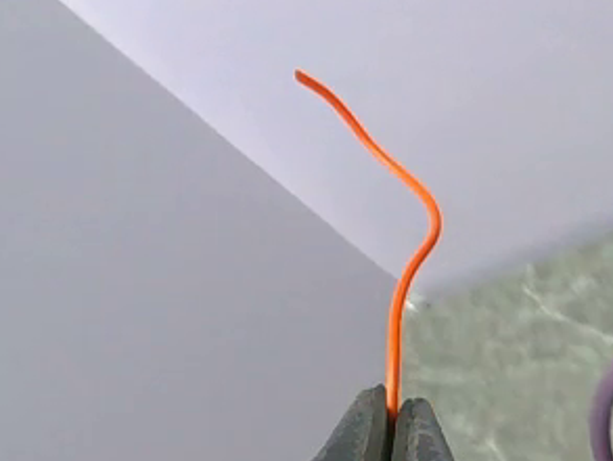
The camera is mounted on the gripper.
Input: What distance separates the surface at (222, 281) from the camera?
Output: 969 mm.
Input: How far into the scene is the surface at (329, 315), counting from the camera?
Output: 1062 mm.
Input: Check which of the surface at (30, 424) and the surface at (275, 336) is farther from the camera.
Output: The surface at (275, 336).
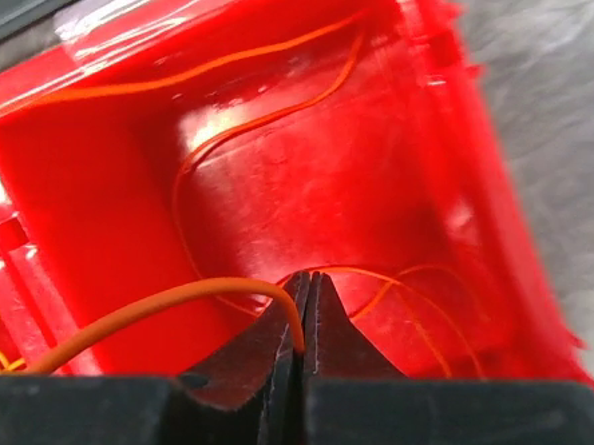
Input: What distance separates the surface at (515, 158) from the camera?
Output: 191 mm.
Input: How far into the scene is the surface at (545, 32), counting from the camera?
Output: 181 mm.
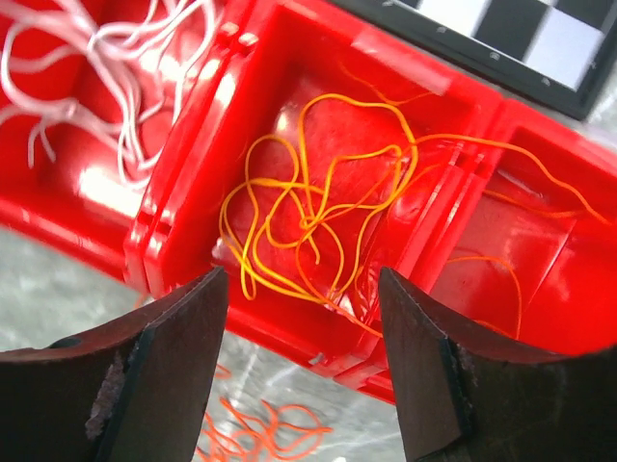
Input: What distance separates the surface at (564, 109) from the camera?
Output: 229 mm.
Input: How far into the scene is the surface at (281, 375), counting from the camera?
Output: 269 mm.
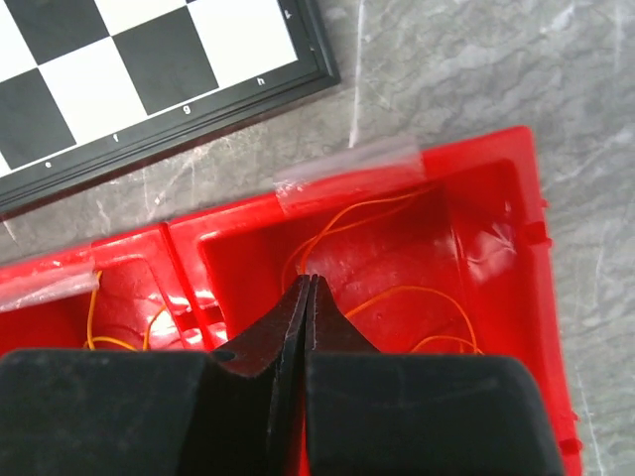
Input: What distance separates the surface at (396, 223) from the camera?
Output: 204 mm.
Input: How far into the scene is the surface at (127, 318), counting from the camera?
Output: 217 mm.
